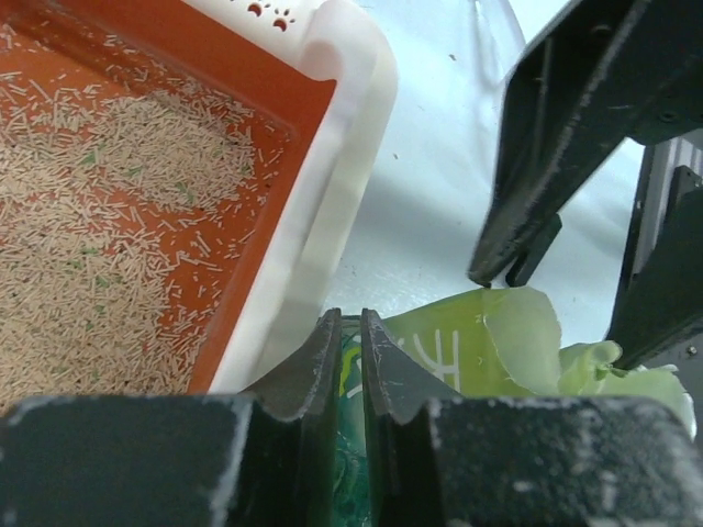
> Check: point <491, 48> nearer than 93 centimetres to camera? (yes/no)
Yes.
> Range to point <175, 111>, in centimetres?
31.7 centimetres.
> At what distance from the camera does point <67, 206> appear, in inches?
11.0 inches.
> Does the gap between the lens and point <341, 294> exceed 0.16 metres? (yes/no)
Yes.
